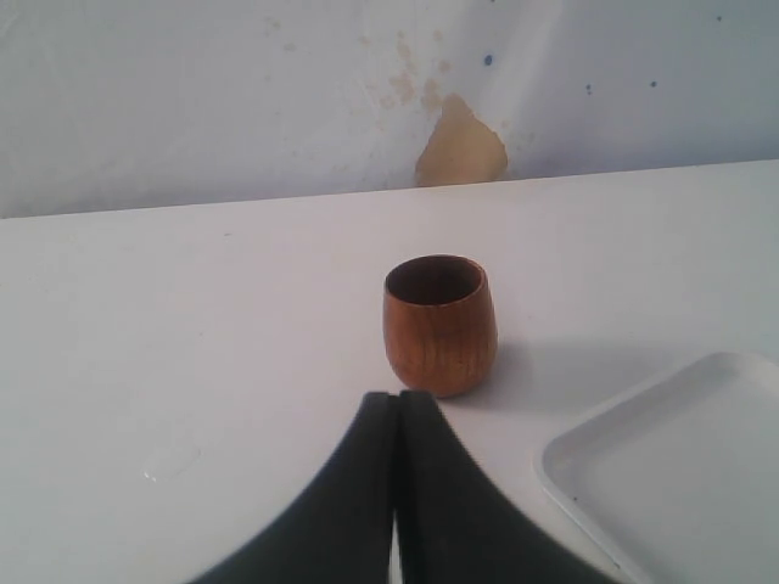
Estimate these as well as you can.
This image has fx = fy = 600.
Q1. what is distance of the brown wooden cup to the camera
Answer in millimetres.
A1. 359

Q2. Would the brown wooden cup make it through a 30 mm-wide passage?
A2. no

